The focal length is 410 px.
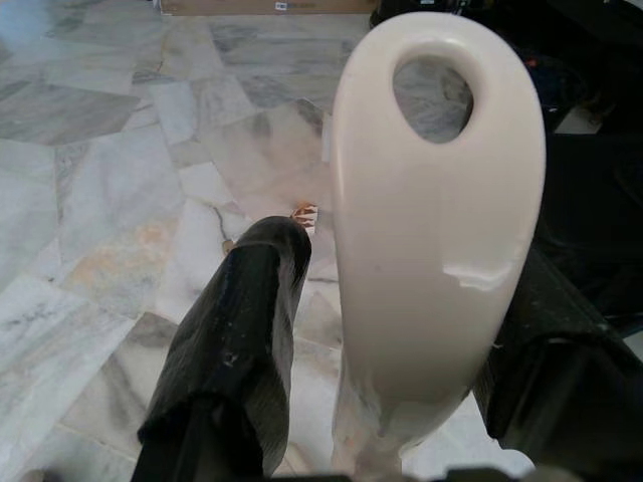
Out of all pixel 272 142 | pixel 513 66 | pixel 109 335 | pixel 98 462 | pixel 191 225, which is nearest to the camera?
pixel 513 66

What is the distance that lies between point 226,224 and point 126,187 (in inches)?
12.44

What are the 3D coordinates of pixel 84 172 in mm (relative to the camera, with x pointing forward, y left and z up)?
(1137, 670, 180)

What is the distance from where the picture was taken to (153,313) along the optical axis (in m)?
0.876

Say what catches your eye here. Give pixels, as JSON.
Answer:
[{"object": "dustpan handle", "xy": [436, 212]}]

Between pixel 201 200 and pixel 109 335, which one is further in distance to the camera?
pixel 201 200

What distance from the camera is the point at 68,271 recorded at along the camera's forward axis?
931 mm

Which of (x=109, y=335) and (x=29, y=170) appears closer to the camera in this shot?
(x=109, y=335)

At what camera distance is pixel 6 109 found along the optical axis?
1.303 metres

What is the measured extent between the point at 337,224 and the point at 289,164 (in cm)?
116.9

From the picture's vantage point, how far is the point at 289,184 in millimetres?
1152

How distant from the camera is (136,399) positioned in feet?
2.512

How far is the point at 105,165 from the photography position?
1.163 metres

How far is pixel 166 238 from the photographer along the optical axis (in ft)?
3.297

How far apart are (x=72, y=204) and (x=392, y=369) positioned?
3.943 feet

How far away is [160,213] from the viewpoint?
105.4cm

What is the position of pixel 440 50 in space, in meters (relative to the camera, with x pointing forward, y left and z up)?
(0.063, -0.018, 0.029)

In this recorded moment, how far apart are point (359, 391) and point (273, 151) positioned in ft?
3.989
